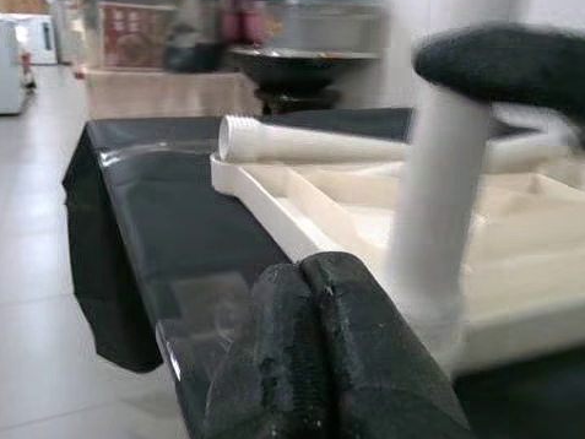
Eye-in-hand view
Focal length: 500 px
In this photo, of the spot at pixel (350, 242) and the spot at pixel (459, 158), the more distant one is the spot at pixel (350, 242).
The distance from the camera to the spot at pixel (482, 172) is 19.9 centimetres.
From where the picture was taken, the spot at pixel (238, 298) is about 36.5 centimetres away.
